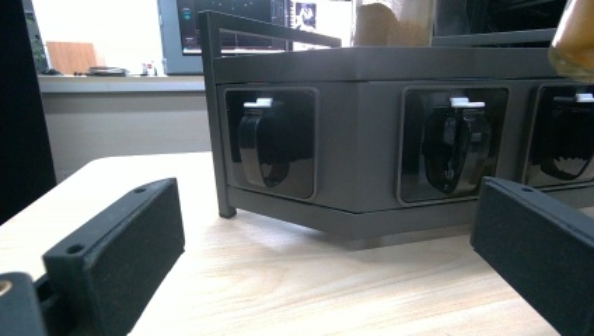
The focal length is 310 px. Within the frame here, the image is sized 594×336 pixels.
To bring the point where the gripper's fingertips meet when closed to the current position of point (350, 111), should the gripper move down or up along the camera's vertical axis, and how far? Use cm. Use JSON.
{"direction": "up", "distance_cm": 3.8}

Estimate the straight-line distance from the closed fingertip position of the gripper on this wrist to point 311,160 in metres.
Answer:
0.072

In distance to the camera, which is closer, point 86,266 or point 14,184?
point 86,266

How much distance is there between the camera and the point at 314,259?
0.190m

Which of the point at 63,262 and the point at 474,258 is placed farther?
the point at 474,258

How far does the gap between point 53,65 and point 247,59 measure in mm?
3859

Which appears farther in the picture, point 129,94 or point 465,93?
point 129,94

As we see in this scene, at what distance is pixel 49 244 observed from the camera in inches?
8.37

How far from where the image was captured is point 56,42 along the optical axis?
3004 mm

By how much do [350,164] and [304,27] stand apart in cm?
186.4

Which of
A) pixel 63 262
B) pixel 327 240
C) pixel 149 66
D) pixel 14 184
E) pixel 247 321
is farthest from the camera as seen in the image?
pixel 149 66

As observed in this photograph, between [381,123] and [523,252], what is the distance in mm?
98

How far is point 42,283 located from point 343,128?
0.140m

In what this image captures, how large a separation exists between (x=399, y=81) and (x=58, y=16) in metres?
4.014

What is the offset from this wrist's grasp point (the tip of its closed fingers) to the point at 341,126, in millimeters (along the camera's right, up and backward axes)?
(15, 31, -56)

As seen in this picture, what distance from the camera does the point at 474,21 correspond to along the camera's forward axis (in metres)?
1.398

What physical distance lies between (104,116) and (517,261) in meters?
1.667

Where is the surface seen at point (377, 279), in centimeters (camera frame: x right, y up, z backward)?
(4.5, -6.2, -17.1)

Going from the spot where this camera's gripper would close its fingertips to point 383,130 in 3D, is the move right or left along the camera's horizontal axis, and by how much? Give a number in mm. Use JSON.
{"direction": "right", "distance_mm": 38}

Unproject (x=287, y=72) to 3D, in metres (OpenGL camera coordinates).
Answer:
(-0.006, 0.057, -0.180)

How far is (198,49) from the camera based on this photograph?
69.22 inches

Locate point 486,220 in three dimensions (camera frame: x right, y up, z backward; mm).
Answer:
(62, -17, -99)

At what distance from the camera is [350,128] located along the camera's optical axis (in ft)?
0.546

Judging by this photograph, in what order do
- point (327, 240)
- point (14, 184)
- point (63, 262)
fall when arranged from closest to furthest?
point (63, 262)
point (327, 240)
point (14, 184)

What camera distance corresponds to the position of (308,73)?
0.173 meters

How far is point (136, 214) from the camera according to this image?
8.0cm

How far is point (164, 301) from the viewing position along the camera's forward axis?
0.153 meters
